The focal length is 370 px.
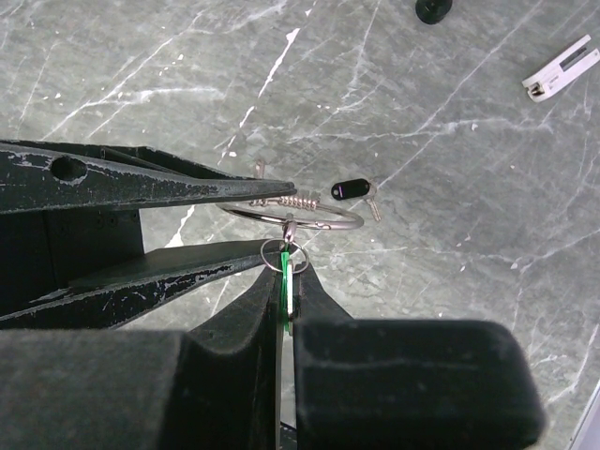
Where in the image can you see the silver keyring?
(314, 217)

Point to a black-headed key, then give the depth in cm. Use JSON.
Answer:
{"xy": [349, 190], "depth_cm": 45.9}

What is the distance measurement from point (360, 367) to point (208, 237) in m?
0.425

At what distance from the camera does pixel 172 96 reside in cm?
43.2

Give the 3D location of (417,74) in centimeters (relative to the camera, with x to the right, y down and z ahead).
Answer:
(14.3, -19.1, 47.4)

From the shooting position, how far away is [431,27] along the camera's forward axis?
1.562 ft

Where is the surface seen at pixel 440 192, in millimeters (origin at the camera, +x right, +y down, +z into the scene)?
(173, -39, 479)

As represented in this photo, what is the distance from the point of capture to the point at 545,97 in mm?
475

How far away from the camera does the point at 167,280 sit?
0.132 metres

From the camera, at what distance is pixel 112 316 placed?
0.125 m

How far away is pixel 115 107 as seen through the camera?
1.389ft

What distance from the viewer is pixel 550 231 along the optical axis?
50.2 cm

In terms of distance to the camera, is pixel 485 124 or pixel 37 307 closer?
pixel 37 307

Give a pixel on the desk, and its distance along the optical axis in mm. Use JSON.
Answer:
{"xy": [450, 281], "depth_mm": 481}

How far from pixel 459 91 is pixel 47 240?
49.0 cm

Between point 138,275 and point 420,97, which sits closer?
point 138,275

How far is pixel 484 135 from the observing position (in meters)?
0.487

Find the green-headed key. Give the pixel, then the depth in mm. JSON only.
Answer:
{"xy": [284, 292], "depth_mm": 106}

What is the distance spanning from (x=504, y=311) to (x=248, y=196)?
0.465m

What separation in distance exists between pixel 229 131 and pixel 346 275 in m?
0.226

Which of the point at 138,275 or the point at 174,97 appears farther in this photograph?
the point at 174,97
